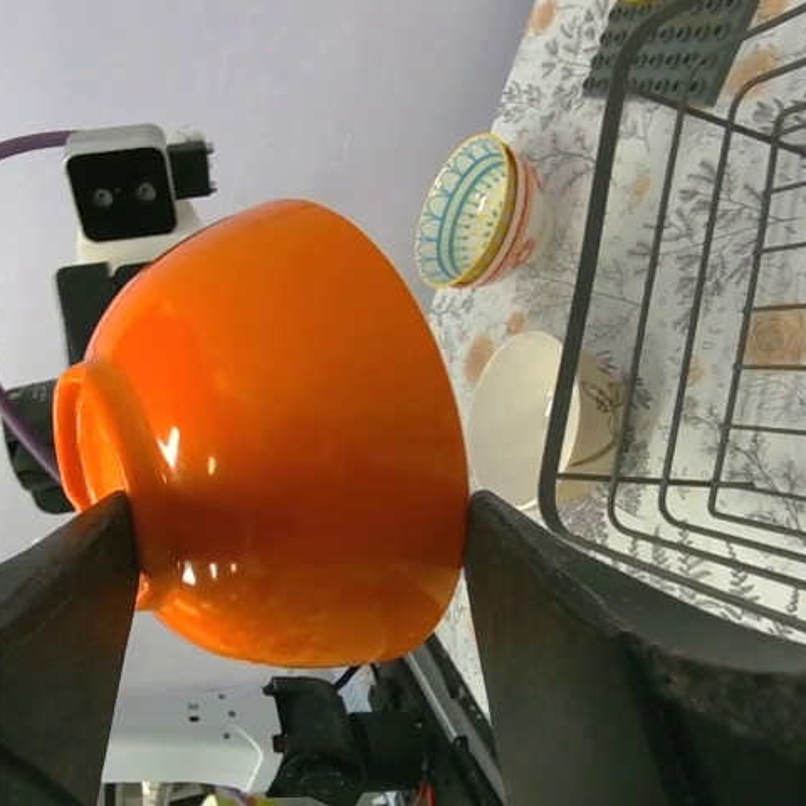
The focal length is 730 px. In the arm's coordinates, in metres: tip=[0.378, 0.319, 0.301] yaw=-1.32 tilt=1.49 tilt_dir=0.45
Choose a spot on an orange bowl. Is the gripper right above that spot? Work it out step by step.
Orange bowl: pixel (254, 402)
Going straight down, the gripper lands at: (303, 500)
Error right in the image ≈ 0.024 m (as if seen from straight overhead; perspective puts the point's pixel left of the landing spot)
Error up in the image ≈ 0.007 m
Image right, in the arm's axes = (cos(yaw), sin(yaw)) = (cos(-1.32), sin(-1.32)) = (0.248, -0.969)
Image up, in the arm's axes = (-sin(yaw), cos(yaw)) = (0.969, 0.248)
Move = error right × image right + error up × image up = 0.024 × (0.248, -0.969) + 0.007 × (0.969, 0.248) = (0.013, -0.022) m
Target = tip + move = (0.378, 0.319) + (0.013, -0.022) = (0.391, 0.297) m
Distance to move = √(0.013² + (-0.022)²) = 0.026 m
Lined up (within 0.02 m)? 0.026 ≥ 0.02, so no
